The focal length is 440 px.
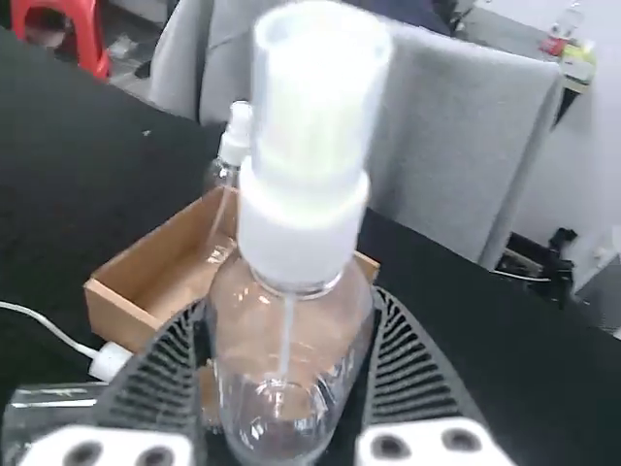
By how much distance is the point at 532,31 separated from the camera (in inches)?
51.43

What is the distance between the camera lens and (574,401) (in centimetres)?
35.0

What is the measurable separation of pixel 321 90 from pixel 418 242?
16.13 inches

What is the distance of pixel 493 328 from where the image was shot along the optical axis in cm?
38.9

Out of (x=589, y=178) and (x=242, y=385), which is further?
(x=589, y=178)

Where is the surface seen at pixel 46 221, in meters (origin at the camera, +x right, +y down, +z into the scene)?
(-0.220, -0.005, 0.375)

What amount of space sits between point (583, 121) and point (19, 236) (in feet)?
4.67

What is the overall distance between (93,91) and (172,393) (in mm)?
541

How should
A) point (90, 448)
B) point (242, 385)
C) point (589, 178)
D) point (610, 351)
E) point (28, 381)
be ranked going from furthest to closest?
point (589, 178)
point (610, 351)
point (28, 381)
point (242, 385)
point (90, 448)

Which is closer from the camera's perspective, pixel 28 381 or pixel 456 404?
pixel 456 404

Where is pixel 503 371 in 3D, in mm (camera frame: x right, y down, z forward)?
(159, 116, 358)

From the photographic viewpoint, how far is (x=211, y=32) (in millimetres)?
584

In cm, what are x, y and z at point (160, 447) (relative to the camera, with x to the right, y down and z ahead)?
(-2.4, 3.7, 7.4)

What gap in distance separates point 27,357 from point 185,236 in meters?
0.14

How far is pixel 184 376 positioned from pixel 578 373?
1.270ft

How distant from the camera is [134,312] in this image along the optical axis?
27.6cm

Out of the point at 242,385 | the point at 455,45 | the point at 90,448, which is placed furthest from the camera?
the point at 455,45

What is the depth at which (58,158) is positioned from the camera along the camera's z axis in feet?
1.44

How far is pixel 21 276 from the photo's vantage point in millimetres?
328

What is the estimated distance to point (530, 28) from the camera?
1305mm

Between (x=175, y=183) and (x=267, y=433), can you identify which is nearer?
(x=267, y=433)

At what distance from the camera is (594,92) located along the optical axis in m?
1.24

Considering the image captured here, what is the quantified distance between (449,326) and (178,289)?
0.752 ft
